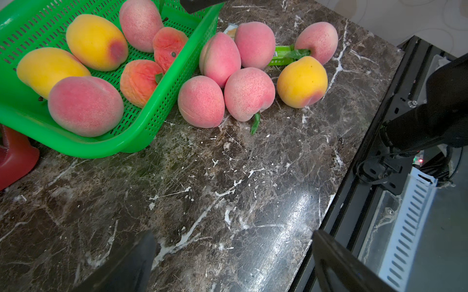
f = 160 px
Would the jaws have to travel up or down in the wrist-cam image to be aimed directly at the basket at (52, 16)? Reply in plain English.
Answer: Looks like up.
depth from camera for the pink fuzzy peach at (317, 39)
Give it in cm. Round it. Reply in plain English.
Answer: Roughly 31 cm from the viewpoint.
Where does the basket sit laterally compared with the fingertips? Give it in cm. Round it. Reply in plain English.
Answer: I'd say 29 cm left.
Point the gripper at the pink fuzzy peach at (317, 39): going by the camera picture, up or down? Reply in plain English.
Answer: Shift up.
